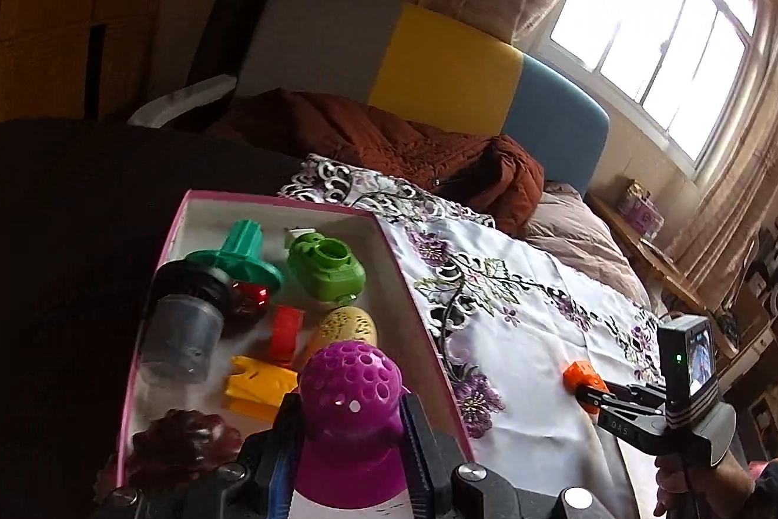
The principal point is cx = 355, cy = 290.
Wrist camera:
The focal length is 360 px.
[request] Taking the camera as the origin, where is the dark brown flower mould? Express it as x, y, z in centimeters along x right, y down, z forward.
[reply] (-6.3, 5.3, 11.7)
